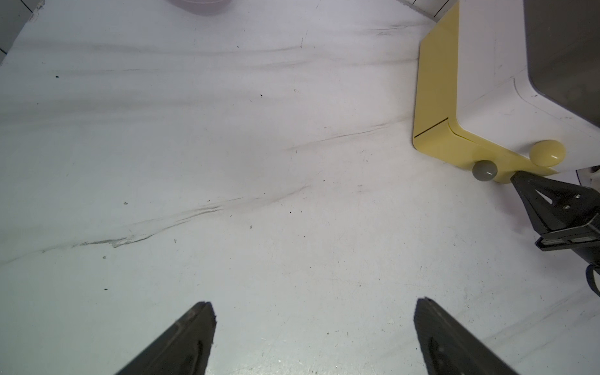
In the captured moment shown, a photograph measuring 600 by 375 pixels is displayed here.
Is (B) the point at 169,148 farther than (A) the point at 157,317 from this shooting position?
Yes

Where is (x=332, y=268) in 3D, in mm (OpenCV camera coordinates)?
(39, 88, 253)

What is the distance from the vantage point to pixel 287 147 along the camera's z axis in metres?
0.262

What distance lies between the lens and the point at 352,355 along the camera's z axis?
24.4 centimetres

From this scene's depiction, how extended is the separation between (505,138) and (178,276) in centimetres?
37.6

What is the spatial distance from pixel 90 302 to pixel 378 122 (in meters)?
0.359

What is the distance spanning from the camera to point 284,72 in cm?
27.8

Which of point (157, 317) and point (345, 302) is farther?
point (345, 302)

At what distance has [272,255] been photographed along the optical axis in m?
0.237

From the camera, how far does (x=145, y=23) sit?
239 mm

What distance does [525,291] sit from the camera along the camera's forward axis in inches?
13.27

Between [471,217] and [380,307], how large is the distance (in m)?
0.203

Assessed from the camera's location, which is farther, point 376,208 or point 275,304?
point 376,208

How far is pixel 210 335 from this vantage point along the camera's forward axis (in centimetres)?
9.7

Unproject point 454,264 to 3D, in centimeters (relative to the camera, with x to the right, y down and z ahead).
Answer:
(22.2, 10.3, 30.5)

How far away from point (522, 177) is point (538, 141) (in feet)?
0.249

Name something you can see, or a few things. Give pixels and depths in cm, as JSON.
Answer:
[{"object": "yellow tier", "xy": [435, 92], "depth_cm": 29.6}]

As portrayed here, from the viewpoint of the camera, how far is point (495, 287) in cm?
32.0
